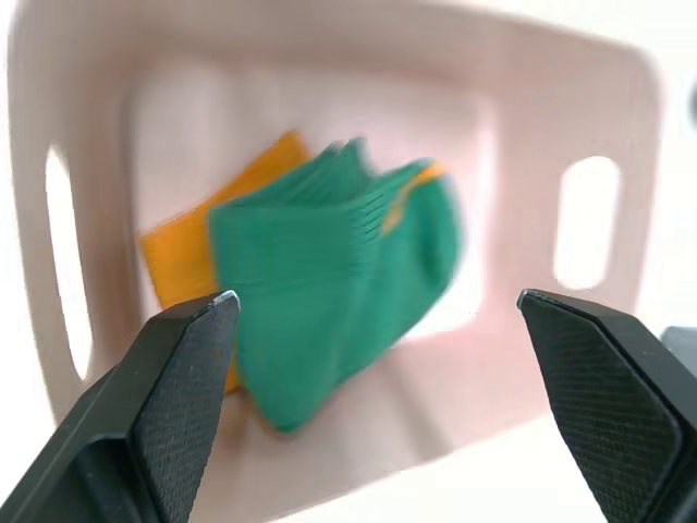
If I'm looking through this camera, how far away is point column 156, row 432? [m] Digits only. 0.060
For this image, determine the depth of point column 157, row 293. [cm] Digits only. 14.5
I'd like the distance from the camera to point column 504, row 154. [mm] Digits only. 226
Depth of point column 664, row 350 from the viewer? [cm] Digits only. 6.7
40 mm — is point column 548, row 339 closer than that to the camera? No
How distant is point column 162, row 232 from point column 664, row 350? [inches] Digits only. 5.5
